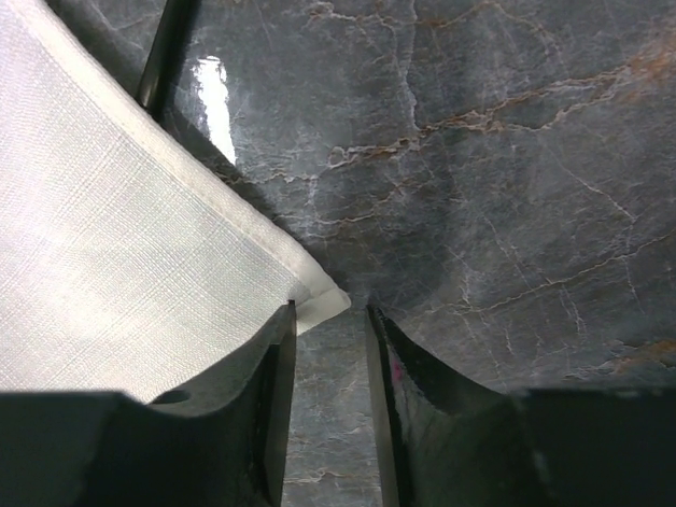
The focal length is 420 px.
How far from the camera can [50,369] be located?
0.178 metres

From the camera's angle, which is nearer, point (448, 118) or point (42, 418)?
point (42, 418)

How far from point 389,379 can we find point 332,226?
61 mm

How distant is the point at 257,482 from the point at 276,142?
8.9 cm

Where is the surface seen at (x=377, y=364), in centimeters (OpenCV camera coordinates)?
(1.0, 2.7, 10.3)

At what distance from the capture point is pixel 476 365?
15.9cm

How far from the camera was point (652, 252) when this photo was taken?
13.0 cm

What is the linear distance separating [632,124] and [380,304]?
9.1 centimetres

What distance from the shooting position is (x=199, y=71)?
11.5 cm

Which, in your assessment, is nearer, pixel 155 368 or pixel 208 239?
pixel 208 239

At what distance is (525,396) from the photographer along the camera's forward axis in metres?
0.034

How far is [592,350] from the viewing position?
0.495 feet

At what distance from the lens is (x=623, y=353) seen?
15.0cm

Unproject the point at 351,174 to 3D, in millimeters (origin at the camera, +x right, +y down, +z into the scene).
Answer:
(4, -24, 126)

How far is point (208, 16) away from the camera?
10.8 centimetres

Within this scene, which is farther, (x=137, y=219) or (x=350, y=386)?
(x=350, y=386)
